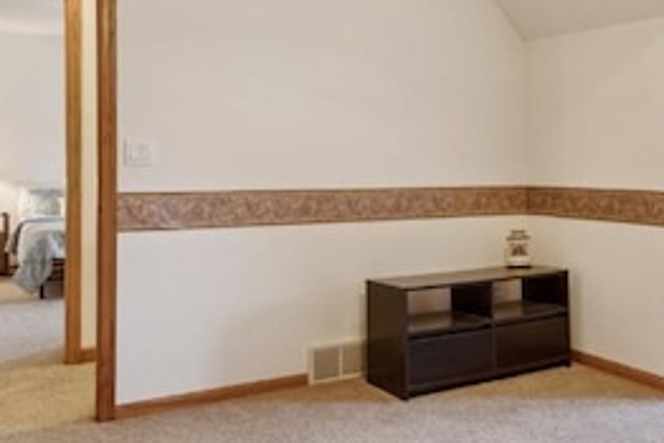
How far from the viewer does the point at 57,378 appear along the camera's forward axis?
427 centimetres

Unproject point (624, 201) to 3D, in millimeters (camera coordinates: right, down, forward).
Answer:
(1444, -98, 3784)

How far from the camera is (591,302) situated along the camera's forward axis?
13.3ft

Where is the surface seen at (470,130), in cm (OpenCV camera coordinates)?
(76, -50, 427)

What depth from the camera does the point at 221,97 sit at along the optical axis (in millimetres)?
3672

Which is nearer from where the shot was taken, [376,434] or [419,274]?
[376,434]

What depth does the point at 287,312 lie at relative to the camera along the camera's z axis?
12.7 feet

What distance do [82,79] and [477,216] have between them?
2228 mm

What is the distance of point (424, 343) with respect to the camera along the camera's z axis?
3.70 metres

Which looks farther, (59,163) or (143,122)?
(59,163)

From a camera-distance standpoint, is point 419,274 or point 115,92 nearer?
point 115,92

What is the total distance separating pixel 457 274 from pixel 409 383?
2.29ft

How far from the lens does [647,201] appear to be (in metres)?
3.65

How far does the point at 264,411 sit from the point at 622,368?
171cm

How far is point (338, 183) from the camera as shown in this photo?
3944 mm

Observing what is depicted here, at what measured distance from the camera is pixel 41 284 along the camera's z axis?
21.3ft

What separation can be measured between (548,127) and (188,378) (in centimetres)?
223

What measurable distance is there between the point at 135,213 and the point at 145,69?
2.00ft

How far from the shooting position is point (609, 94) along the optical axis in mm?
3841

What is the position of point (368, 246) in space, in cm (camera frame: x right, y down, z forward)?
(20, 12, 405)

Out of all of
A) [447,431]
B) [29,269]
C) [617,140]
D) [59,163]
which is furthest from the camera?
[59,163]

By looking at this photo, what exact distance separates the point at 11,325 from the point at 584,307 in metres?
3.65

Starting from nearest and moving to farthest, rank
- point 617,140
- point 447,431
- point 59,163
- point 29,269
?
point 447,431, point 617,140, point 29,269, point 59,163
